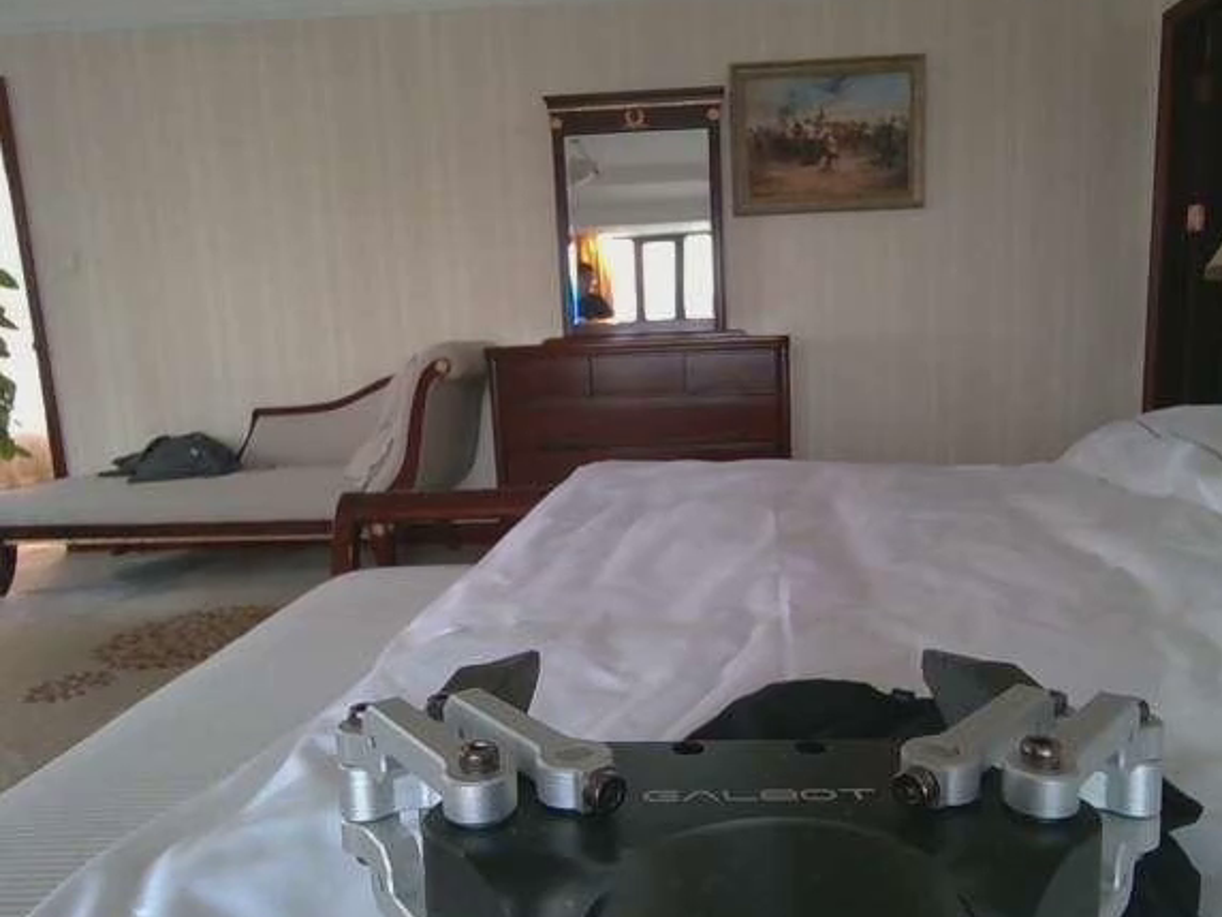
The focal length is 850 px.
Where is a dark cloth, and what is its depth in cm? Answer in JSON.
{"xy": [167, 458], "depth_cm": 339.2}
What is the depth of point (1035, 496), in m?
1.293
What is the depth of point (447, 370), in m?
2.915
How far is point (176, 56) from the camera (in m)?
3.454
